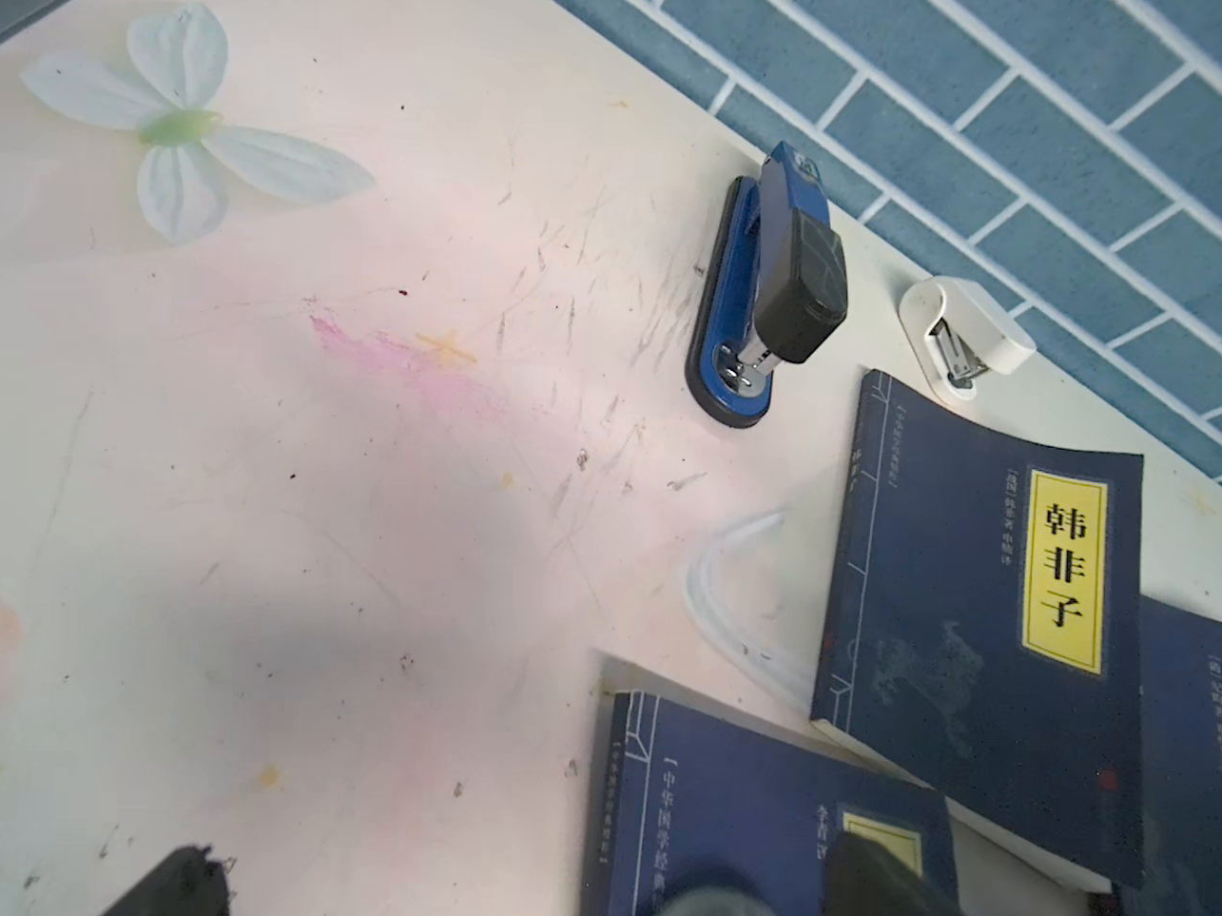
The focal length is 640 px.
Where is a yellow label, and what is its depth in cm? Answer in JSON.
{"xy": [1066, 541], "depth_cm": 28.8}
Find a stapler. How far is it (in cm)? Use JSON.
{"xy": [964, 336], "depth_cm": 33.5}
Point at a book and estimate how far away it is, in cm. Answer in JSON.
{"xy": [977, 669], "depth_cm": 26.0}
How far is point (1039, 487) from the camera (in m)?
0.303
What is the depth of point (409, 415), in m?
0.227
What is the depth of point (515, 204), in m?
0.289
